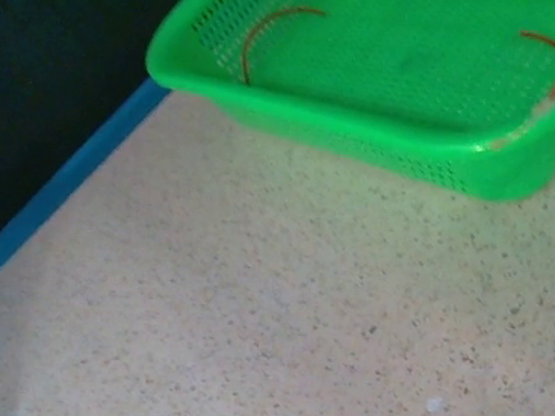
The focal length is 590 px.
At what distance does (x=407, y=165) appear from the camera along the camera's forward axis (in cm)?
38.7

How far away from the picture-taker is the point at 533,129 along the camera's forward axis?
28.1cm

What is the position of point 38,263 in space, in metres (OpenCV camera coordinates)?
(-0.237, 0.056, 0.588)

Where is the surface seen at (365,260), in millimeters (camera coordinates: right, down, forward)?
(60, 36, 401)

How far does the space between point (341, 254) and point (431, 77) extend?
0.164 m

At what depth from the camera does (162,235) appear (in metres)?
0.522

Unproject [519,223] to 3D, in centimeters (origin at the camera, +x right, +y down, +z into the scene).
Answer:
(14.9, 1.0, 36.2)

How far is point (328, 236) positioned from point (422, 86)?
0.468ft

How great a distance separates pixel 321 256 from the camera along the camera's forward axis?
422mm

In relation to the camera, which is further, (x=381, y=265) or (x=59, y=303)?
(x=59, y=303)

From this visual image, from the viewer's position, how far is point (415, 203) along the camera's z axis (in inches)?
16.17

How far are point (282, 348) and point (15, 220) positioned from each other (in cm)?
42.7

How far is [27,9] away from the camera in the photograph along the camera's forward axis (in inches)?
24.72

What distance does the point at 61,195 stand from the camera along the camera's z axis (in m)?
0.664

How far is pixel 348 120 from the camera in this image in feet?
1.122

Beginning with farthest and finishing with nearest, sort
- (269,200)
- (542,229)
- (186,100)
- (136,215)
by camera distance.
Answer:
1. (186,100)
2. (136,215)
3. (269,200)
4. (542,229)

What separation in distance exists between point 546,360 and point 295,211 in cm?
21.8

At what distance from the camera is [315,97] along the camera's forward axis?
526 mm

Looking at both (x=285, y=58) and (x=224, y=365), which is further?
(x=285, y=58)

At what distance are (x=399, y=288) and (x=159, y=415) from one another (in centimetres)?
18.8

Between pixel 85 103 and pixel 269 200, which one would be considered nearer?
pixel 269 200

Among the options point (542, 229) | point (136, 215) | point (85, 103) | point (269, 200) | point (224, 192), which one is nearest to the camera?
point (542, 229)

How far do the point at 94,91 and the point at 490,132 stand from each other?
1.722 ft
